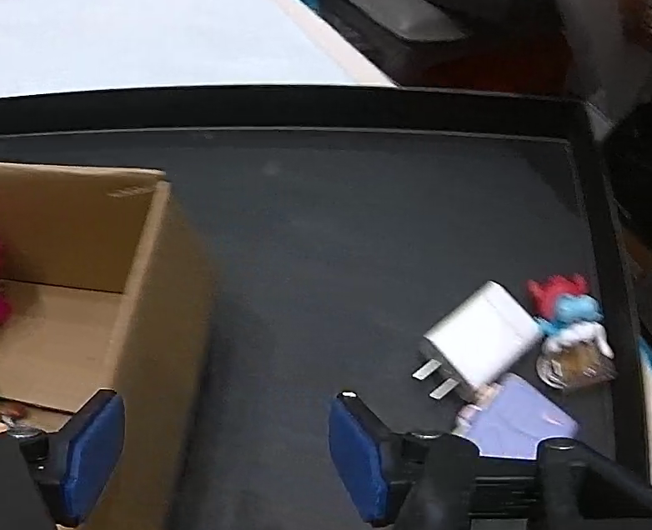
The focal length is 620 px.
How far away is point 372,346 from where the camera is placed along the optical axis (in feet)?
1.008

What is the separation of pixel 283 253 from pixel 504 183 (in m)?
0.138

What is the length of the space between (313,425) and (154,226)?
0.125 m

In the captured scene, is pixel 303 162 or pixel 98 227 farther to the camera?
pixel 303 162

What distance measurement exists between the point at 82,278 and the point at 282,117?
0.157 meters

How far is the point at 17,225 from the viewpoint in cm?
27.0

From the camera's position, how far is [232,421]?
0.287 m

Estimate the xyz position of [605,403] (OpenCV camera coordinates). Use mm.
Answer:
(144, 69, 288)

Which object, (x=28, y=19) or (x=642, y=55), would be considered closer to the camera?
(x=28, y=19)

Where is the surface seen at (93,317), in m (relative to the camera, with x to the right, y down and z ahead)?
(-0.118, 0.028, 0.301)

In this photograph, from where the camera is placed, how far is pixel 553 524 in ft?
0.229

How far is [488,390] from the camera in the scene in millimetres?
280

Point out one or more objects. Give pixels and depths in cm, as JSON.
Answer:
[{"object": "charger", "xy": [478, 343], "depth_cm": 28.5}]

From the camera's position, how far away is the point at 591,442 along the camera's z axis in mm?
279

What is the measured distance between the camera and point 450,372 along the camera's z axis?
0.287 m

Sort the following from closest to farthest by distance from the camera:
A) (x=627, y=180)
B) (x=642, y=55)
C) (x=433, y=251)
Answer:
(x=433, y=251)
(x=642, y=55)
(x=627, y=180)

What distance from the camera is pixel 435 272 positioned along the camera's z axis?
327 millimetres

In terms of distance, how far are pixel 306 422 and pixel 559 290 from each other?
14.4 centimetres
